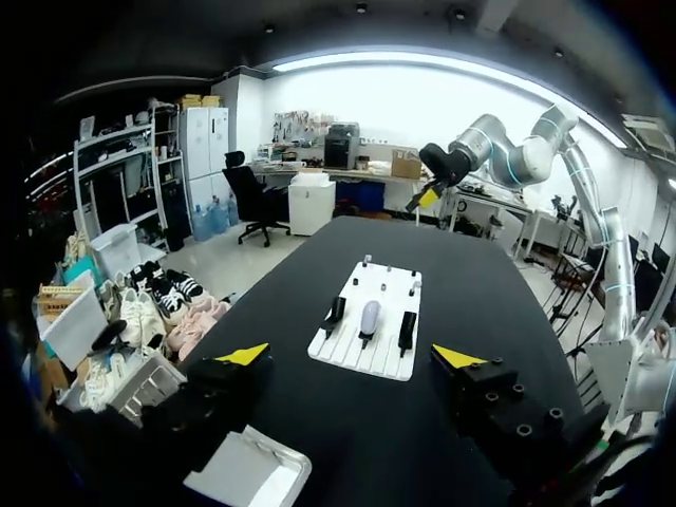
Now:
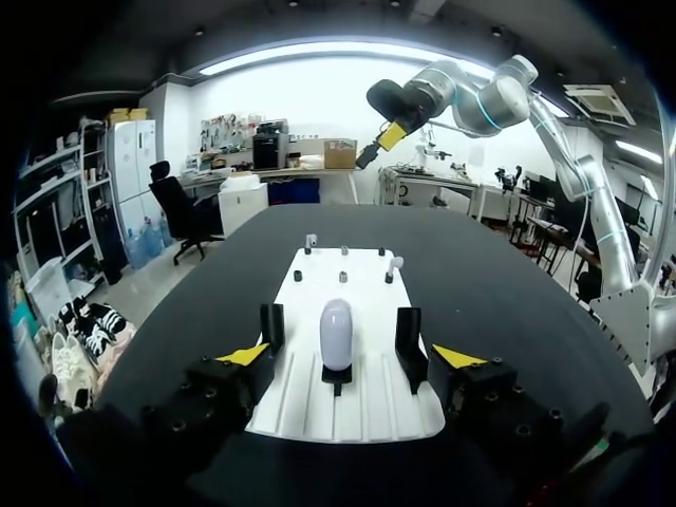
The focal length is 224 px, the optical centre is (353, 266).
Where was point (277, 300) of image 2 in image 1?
[341, 295]
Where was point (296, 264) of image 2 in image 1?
[355, 273]
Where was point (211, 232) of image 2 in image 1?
[277, 219]
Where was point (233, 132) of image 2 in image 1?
[306, 128]
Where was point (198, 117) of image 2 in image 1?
[271, 109]
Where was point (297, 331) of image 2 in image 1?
[350, 314]
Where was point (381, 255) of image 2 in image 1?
[413, 275]
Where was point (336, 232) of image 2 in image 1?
[388, 251]
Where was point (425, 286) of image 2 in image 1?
[434, 303]
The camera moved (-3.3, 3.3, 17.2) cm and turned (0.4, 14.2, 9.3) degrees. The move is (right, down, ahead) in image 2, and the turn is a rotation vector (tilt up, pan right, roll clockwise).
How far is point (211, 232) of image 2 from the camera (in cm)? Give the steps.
Same point in image 1: (277, 219)
Lens distortion: too large to triangulate
Depth ~ 215.5 cm
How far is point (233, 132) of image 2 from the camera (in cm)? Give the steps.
Same point in image 1: (306, 128)
Lens distortion: too large to triangulate
Depth ~ 252.4 cm
